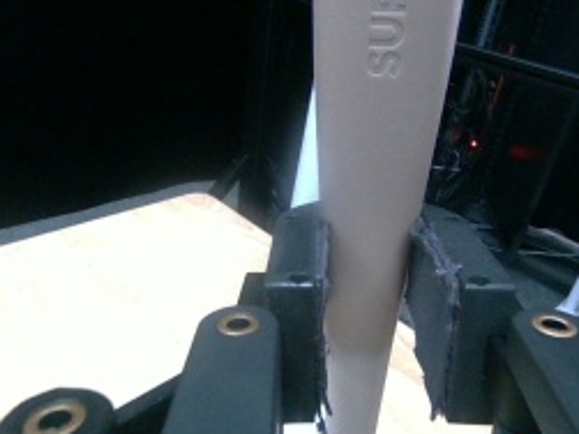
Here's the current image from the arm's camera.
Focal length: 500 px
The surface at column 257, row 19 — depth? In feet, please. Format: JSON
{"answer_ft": 4.2}
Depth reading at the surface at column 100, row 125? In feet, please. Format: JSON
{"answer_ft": 4.3}
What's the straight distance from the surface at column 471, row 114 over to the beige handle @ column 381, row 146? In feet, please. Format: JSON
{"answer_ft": 6.0}
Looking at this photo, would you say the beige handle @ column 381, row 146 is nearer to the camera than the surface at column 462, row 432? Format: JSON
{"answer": true}
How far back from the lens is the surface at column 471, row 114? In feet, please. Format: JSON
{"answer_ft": 5.8}
